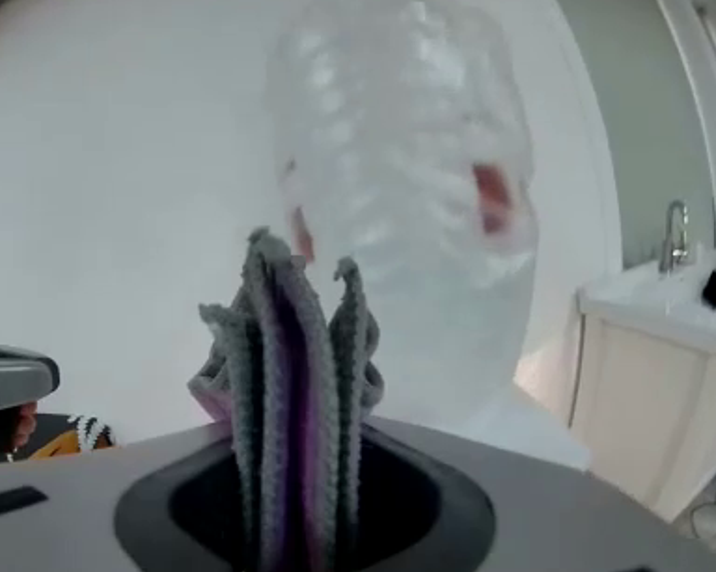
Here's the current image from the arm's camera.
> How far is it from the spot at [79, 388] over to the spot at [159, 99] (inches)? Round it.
That's roughly 37 inches.
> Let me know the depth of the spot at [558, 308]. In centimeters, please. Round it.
Its depth is about 76 centimeters.
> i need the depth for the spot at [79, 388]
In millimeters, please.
I'd say 631 millimeters.
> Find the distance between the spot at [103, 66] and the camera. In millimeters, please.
Approximately 493 millimeters.
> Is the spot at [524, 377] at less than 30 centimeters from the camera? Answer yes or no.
no
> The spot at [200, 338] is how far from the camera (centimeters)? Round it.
It's roughly 67 centimeters from the lens.
